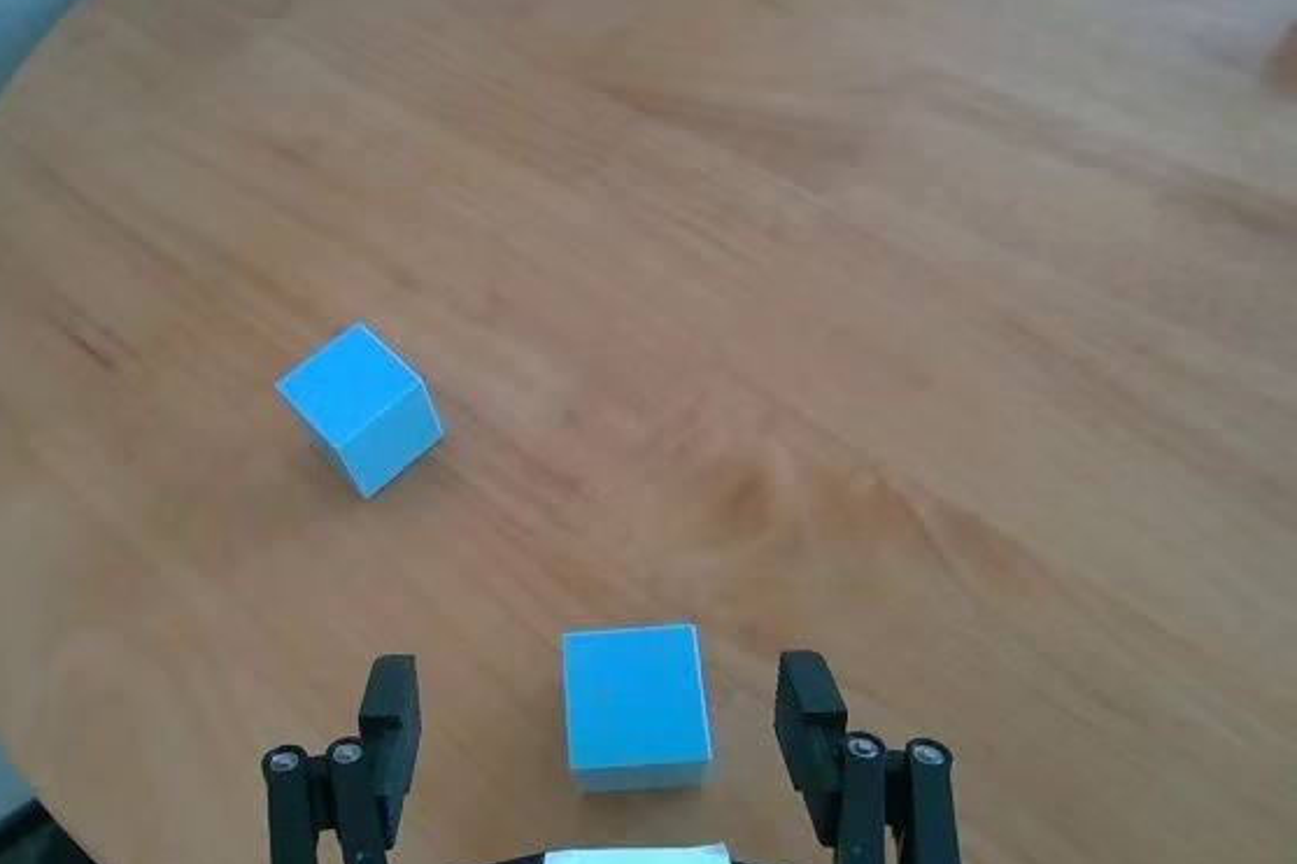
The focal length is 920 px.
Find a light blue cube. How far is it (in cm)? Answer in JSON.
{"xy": [357, 394], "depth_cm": 24.8}
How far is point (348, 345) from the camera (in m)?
0.26
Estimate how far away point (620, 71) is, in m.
0.35
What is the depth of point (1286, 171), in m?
0.28
